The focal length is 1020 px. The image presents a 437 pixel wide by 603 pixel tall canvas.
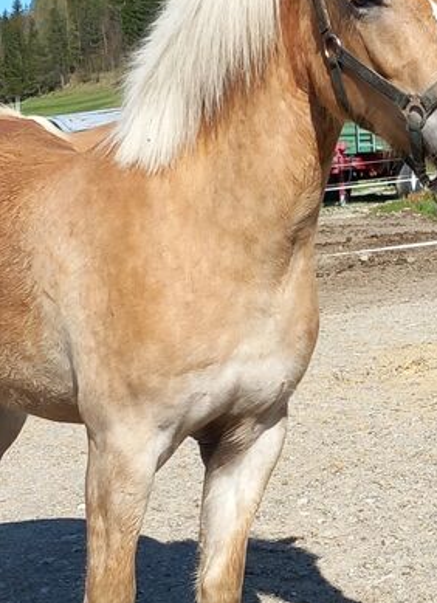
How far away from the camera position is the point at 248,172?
2607 millimetres

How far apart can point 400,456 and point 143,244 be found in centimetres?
320

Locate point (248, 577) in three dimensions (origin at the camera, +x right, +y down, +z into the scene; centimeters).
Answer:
(13, 115, 424)

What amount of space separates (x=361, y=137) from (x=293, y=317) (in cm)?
1660

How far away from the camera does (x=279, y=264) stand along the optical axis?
2.64 metres

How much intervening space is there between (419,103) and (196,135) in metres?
0.62

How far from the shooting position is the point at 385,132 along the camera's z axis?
245 cm

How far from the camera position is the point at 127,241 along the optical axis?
2.63 meters

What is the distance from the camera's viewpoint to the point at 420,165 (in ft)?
7.88

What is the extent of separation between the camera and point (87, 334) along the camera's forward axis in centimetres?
266

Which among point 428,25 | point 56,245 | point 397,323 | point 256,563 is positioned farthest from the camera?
point 397,323

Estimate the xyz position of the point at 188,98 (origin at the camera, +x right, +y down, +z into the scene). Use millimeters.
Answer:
(-80, -530, 2686)

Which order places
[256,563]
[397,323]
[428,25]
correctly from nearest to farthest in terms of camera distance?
1. [428,25]
2. [256,563]
3. [397,323]

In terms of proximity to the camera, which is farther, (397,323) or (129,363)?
(397,323)

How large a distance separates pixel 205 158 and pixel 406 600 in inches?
81.4

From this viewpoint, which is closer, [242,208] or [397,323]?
[242,208]

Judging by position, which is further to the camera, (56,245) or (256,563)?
(256,563)

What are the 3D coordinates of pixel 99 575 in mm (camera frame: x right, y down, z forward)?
(-316, 732, 2691)

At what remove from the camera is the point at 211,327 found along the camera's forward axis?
100 inches

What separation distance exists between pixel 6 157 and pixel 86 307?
3.23 feet

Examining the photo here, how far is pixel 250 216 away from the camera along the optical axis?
8.52ft

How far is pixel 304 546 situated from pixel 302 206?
2302 mm

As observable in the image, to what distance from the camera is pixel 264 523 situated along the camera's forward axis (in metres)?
4.82
